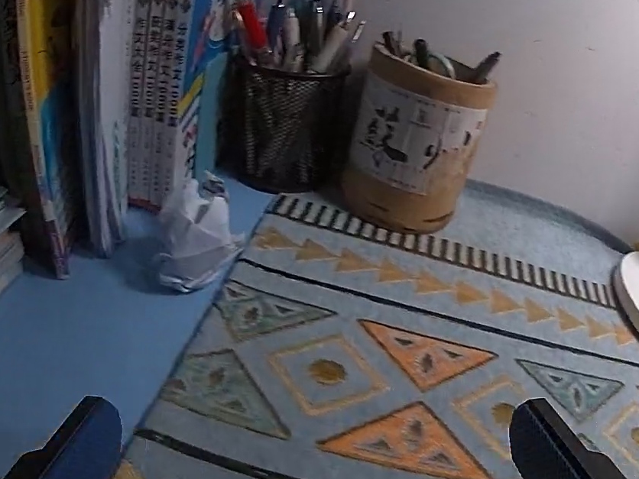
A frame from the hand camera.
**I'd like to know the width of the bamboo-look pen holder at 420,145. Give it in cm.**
I'd estimate 8.7 cm.

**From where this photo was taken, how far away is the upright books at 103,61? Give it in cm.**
It's 19.7 cm away.

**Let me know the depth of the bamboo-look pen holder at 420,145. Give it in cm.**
Close to 30.4 cm.

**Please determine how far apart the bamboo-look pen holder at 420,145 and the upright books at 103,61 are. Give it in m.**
Somewhere around 0.205 m.

